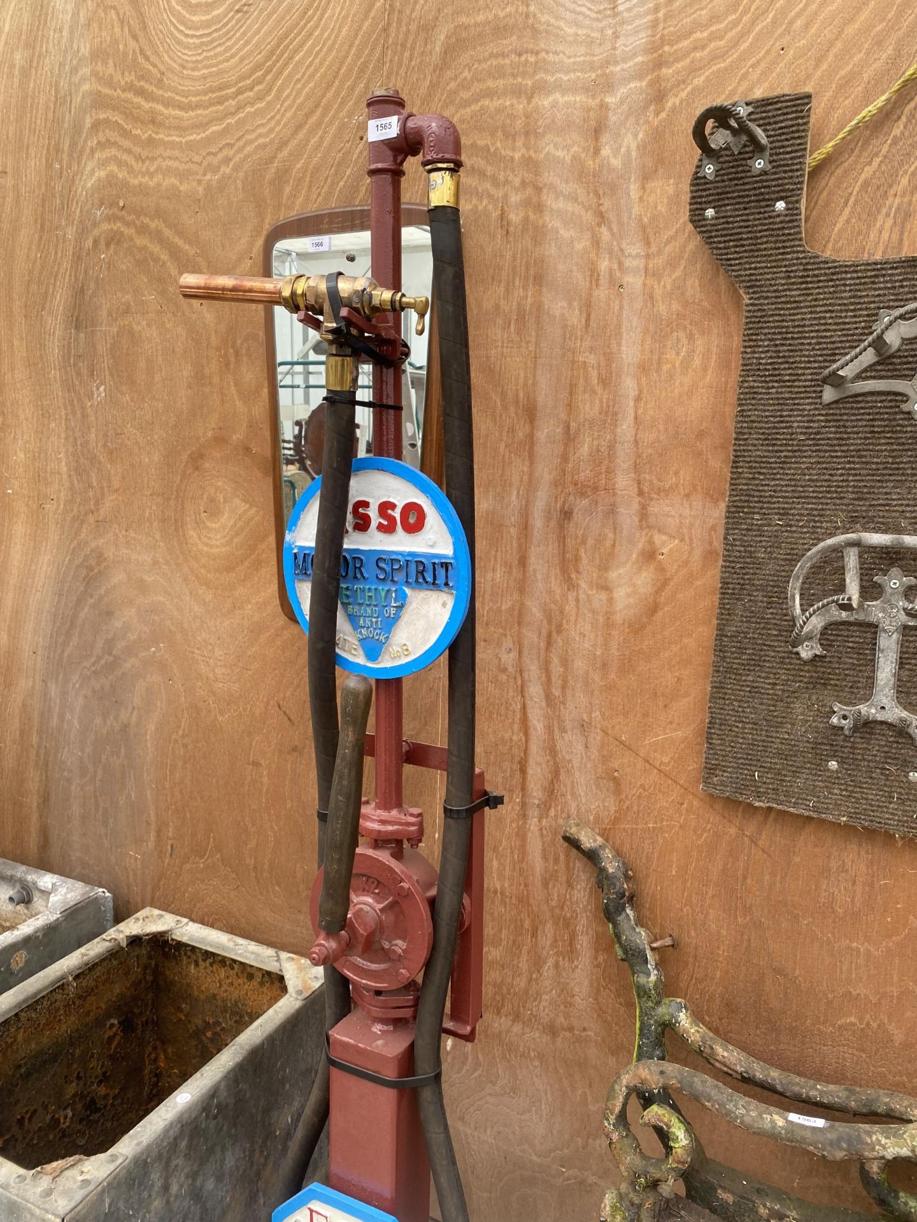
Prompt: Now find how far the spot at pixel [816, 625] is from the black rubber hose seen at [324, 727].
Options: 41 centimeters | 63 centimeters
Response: 63 centimeters

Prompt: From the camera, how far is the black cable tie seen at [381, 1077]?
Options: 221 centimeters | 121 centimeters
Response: 121 centimeters

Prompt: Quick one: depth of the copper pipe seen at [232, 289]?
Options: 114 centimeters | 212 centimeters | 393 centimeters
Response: 114 centimeters

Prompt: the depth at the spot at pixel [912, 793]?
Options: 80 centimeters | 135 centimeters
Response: 135 centimeters

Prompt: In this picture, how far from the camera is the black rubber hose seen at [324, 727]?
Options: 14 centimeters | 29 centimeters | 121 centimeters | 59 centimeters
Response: 121 centimeters

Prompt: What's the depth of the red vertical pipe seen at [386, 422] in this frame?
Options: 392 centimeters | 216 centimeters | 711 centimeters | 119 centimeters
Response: 119 centimeters

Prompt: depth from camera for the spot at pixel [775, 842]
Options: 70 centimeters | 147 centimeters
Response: 147 centimeters

